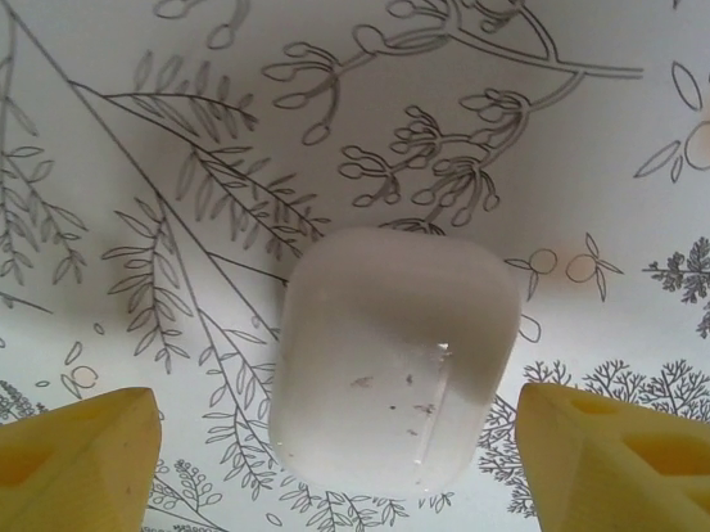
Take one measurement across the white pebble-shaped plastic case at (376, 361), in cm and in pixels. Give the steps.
Physical size: about 4.5 cm
Opposite edges: (279, 347), (499, 379)
Apparent size = sqrt((499 - 279)^2 + (379 - 347)^2) = 222 px
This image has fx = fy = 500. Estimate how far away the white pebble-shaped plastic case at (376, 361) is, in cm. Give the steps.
Depth = focal length * physical size / apparent size = 500 * 4.5 / 222 = 10.1 cm
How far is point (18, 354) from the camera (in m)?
0.110
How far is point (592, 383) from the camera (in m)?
0.120
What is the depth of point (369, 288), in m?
0.092
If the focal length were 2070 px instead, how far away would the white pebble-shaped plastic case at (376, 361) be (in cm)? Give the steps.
Depth = focal length * physical size / apparent size = 2070 * 4.5 / 222 = 42.0 cm
